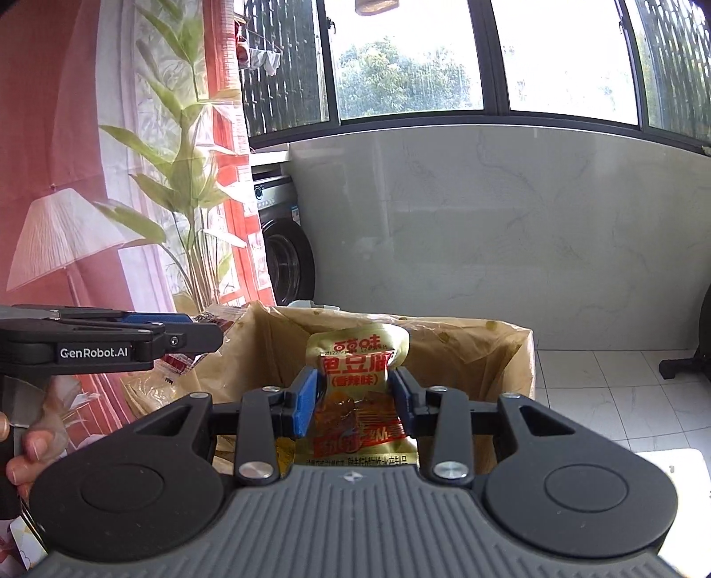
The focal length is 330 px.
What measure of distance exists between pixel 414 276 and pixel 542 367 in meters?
0.708

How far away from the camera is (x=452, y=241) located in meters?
1.318

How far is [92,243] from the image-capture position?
1.390 ft

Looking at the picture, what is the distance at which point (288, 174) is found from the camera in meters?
1.405

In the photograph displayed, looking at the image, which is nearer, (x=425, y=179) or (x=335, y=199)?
(x=425, y=179)

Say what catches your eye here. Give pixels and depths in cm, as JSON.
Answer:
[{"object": "white tiled floor", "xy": [600, 391], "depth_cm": 102.1}]

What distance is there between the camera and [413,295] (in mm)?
1476

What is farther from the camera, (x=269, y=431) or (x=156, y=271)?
(x=156, y=271)

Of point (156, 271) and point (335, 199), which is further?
point (335, 199)

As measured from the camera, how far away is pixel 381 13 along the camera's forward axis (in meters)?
0.828

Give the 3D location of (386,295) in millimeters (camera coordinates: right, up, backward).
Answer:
(157, -6, -1517)

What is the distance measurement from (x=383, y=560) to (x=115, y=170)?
63.1 cm

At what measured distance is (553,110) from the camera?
1.068m

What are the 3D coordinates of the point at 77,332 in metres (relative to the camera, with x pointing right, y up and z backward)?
(-0.118, -0.017, -0.105)

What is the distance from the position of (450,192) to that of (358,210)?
40.2 centimetres

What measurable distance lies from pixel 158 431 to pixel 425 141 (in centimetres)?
133.8

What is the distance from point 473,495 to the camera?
0.049 m

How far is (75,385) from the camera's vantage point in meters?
0.401
